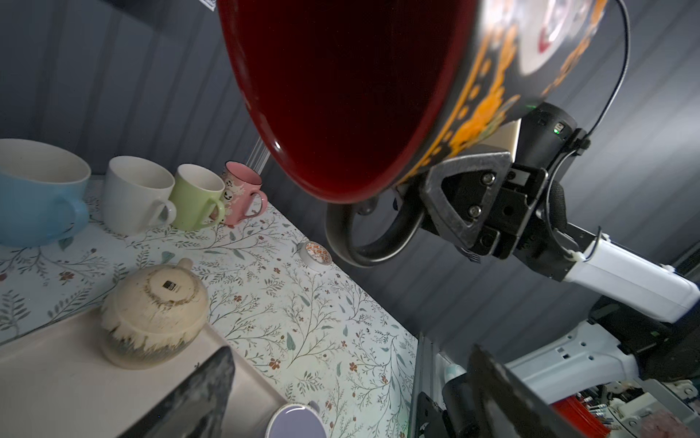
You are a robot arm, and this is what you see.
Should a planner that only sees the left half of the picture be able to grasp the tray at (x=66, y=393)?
yes

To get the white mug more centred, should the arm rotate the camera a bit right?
no

